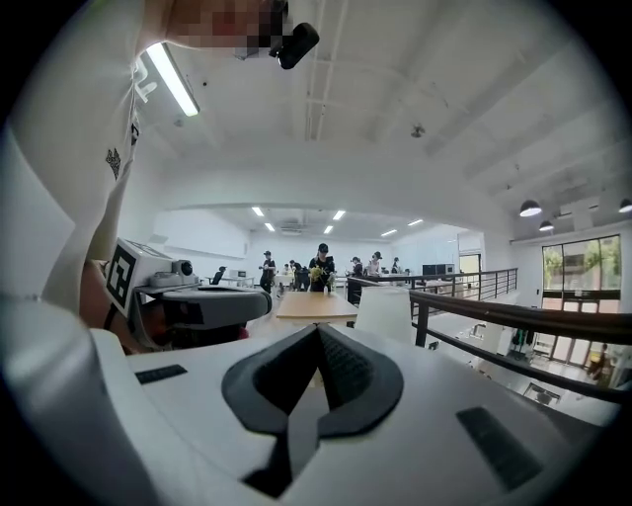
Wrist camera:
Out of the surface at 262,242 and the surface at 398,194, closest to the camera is the surface at 398,194.
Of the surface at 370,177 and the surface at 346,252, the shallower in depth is the surface at 370,177.
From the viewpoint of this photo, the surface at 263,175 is 2.3 meters away.
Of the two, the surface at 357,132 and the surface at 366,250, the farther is the surface at 366,250.
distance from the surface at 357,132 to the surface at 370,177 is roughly 0.9 meters
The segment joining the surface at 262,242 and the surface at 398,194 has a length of 4.8 meters.
